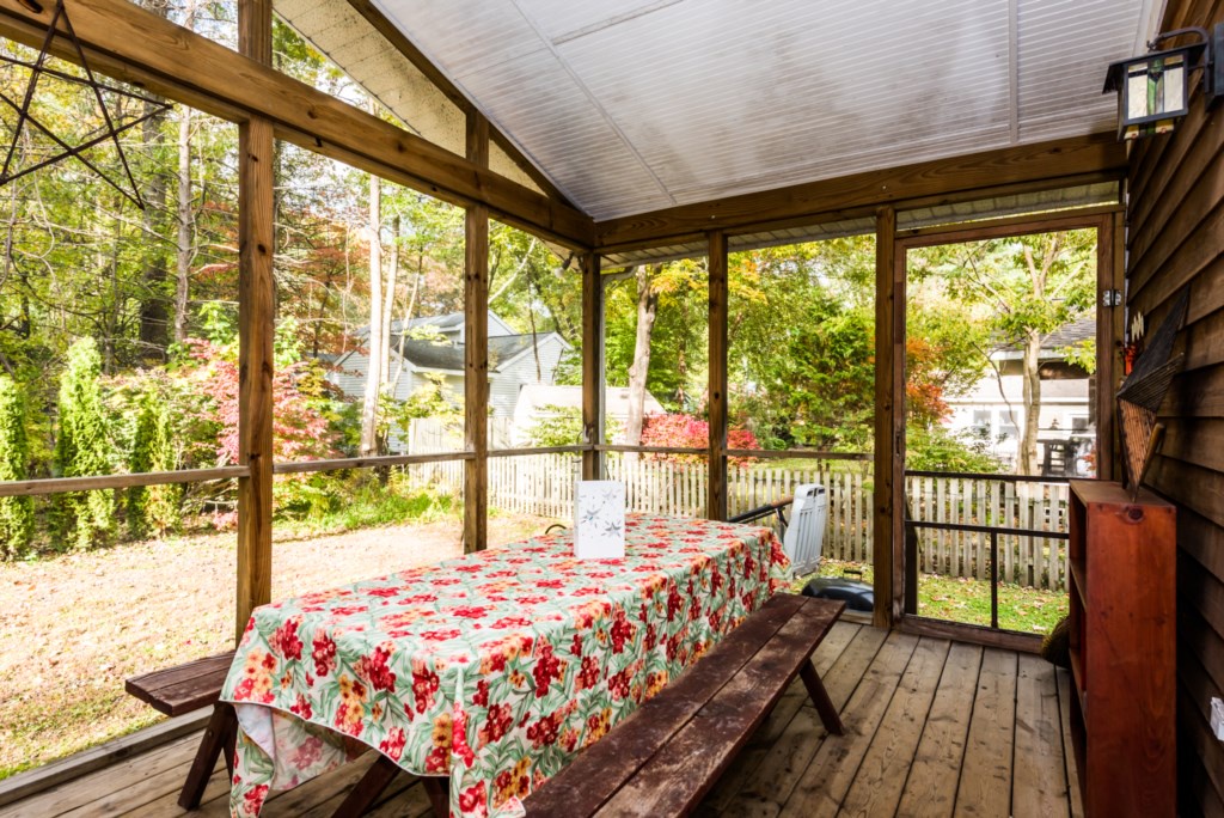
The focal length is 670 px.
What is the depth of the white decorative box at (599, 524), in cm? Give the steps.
Edge pixels: (599, 479), (599, 559)
Physical span ≈ 26.3 cm
Span in pixels = 559 - 479 = 80 px
Distance = focal length · physical span / span in pixels = 670 · 26.3 / 80 = 220.3 cm
